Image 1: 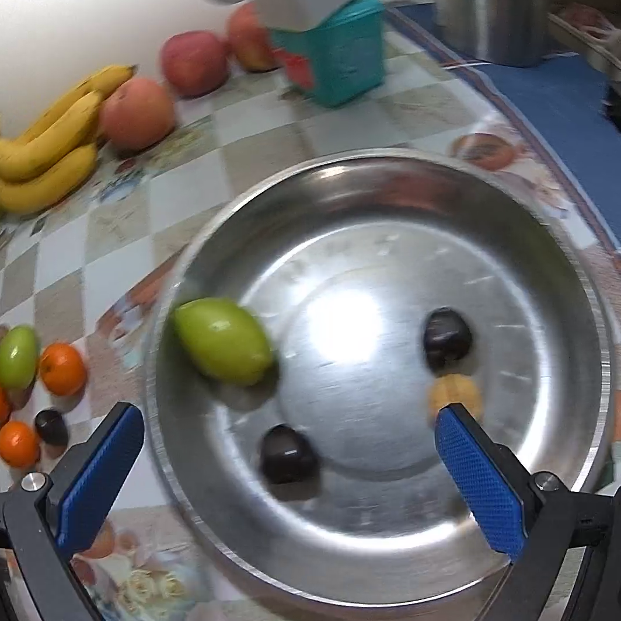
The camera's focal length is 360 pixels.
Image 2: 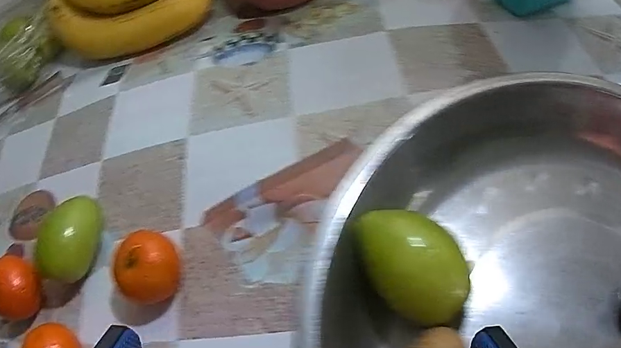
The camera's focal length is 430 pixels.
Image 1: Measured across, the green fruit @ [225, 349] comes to four centimetres.
